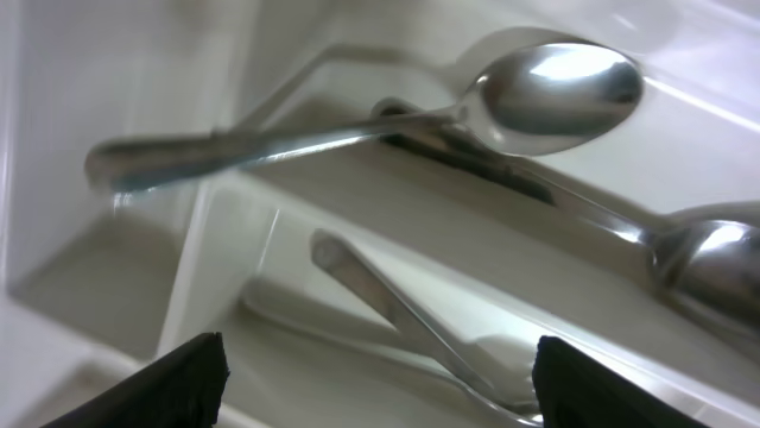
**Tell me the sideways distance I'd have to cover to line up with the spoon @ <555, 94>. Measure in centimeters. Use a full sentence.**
The horizontal offset in the image from the tool tip to the spoon @ <555, 94> is 6.9 cm right.

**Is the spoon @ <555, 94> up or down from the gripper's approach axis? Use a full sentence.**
In the gripper frame, the vertical direction toward the spoon @ <555, 94> is up.

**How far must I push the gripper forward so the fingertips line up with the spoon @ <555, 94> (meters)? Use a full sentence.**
Ignoring sideways offset, the spoon @ <555, 94> is ahead of the fingertips along the gripper's pointing direction by 0.083 m.

